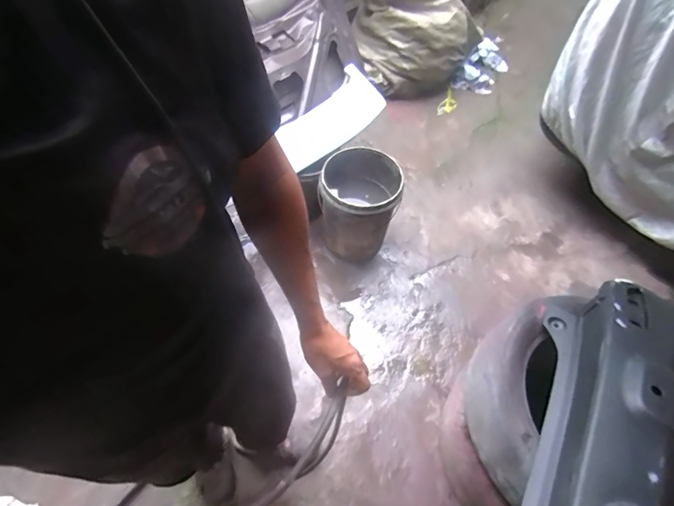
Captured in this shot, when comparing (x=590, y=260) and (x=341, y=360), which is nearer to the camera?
(x=341, y=360)

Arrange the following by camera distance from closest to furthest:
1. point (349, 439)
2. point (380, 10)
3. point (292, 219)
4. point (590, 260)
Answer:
point (292, 219) < point (349, 439) < point (590, 260) < point (380, 10)

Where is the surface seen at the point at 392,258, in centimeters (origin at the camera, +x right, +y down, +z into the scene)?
(23.3, 2.4, 161.0)

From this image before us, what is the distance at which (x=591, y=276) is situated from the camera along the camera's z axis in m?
1.614

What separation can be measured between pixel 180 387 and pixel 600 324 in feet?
2.536

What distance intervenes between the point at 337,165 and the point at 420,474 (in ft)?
3.740

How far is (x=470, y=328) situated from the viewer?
1424 mm

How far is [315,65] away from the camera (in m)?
1.901

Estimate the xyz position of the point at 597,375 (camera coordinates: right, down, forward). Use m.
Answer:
(0.455, 0.215, 0.673)

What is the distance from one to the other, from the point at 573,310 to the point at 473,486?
589mm

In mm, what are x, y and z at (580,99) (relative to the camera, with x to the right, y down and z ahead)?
(907, -573, 1437)

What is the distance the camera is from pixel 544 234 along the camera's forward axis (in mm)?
1741

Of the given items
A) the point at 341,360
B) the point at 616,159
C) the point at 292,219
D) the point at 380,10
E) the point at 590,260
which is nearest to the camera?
the point at 292,219

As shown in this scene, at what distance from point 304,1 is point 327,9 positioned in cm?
12.2

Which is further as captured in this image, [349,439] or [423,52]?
[423,52]

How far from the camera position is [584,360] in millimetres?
748

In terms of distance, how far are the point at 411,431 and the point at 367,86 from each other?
1.400 meters

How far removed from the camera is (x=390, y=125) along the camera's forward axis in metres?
2.056

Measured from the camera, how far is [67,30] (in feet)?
0.581

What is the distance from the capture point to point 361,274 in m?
1.552

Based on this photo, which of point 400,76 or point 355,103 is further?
point 400,76

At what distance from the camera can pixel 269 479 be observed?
1149 millimetres

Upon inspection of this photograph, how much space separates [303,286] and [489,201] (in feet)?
5.128
